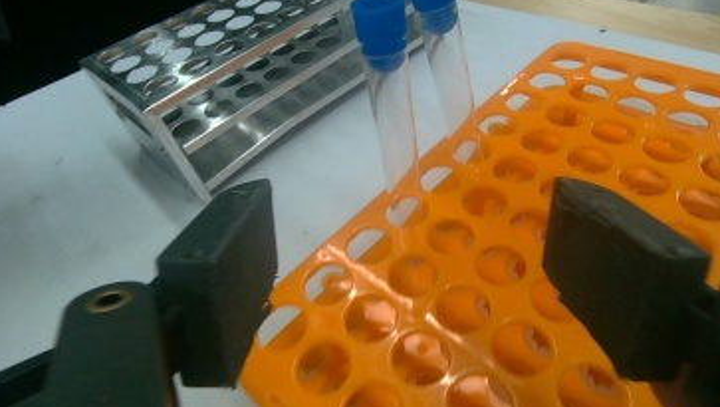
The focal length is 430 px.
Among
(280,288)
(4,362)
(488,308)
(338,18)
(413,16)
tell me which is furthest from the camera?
(413,16)

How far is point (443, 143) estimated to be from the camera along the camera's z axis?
203mm

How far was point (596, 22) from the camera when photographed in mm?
385

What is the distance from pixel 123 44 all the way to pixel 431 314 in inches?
10.73

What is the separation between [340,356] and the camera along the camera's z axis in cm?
14.1

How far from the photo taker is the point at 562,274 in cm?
9.2

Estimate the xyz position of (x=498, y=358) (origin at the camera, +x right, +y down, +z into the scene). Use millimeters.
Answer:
(43, 48, 131)

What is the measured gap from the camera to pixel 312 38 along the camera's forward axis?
32.7cm

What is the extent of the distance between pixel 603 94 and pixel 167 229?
0.257m

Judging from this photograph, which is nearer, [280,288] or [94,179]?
[280,288]

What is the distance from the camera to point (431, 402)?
0.409 feet

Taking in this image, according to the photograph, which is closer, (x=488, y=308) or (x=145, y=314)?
(x=145, y=314)

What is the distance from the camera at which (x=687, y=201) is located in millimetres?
156

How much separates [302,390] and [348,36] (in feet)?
0.818

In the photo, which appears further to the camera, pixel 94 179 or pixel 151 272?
pixel 94 179

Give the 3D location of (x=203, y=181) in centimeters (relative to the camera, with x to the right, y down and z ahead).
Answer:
(-9.7, -1.3, 27.3)

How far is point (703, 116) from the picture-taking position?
18.3cm

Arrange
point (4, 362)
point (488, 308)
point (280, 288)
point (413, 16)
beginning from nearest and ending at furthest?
1. point (488, 308)
2. point (280, 288)
3. point (4, 362)
4. point (413, 16)

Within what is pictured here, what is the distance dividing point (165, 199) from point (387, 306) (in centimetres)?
20.2

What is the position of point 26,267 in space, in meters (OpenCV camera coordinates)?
(-0.204, 0.039, 0.272)

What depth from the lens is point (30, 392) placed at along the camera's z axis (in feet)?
0.206

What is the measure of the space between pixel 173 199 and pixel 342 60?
0.498 ft

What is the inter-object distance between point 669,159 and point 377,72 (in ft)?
0.428
